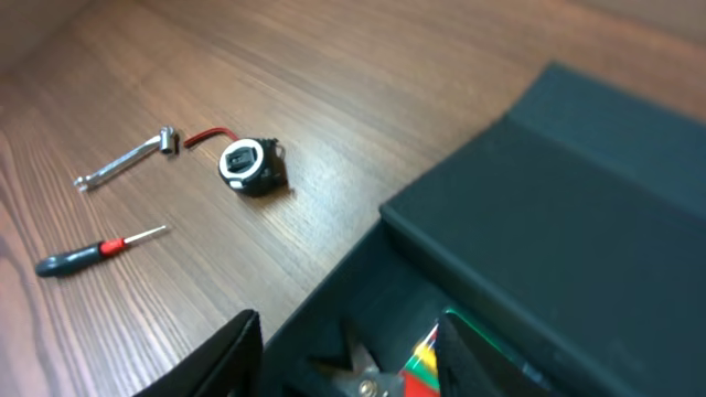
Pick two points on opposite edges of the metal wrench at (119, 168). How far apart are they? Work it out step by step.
Actual span ≈ 13.2 cm
Edges: (82, 191), (176, 135)
Span in pixels = √((176 - 82)² + (191 - 135)²) = 109 px
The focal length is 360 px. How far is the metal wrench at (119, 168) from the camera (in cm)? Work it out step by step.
Distance = focal length · actual span / span in pixels = 360 · 13.2 / 109 = 43.6 cm
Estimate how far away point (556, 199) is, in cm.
25.8
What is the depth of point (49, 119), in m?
0.50
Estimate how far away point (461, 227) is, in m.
0.23
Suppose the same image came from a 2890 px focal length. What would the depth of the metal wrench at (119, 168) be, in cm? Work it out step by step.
Distance = focal length · actual span / span in pixels = 2890 · 13.2 / 109 = 350.0 cm
